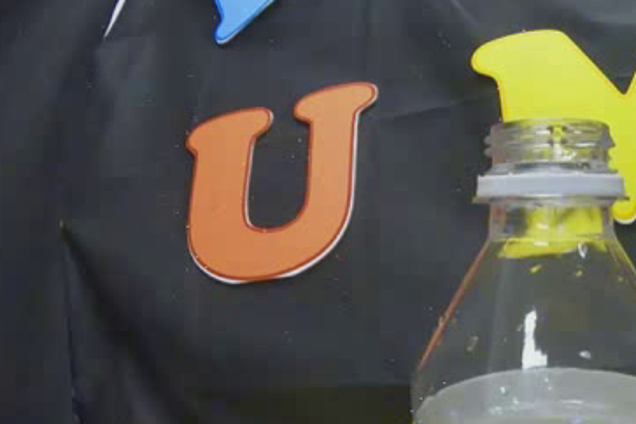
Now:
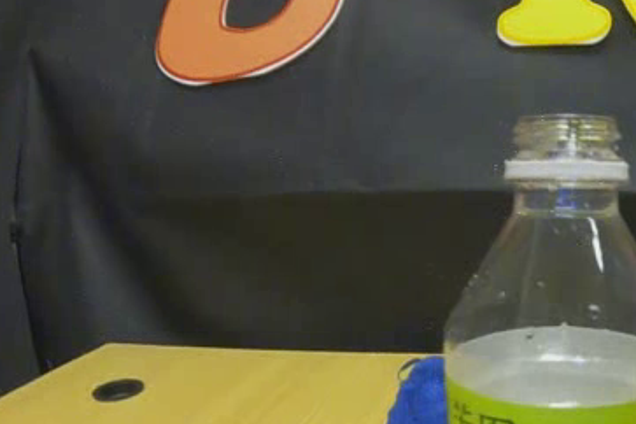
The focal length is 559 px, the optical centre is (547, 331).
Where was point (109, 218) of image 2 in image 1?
[166, 395]
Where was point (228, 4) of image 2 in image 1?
[248, 200]
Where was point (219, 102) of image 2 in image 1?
[257, 299]
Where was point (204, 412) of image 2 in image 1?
out of view
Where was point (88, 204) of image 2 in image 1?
[143, 380]
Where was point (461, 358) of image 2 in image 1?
moved
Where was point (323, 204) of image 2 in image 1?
[363, 389]
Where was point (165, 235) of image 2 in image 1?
[223, 414]
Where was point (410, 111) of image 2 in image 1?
[427, 307]
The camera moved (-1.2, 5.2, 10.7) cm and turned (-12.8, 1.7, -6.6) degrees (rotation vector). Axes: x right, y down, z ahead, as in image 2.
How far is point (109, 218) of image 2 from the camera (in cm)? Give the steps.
Same point in image 1: (166, 395)
Lens distortion: too large to triangulate
Estimated depth ≈ 50.8 cm
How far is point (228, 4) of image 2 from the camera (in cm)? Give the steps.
Same point in image 1: (248, 200)
Lens distortion: too large to triangulate
Estimated depth ≈ 45.2 cm
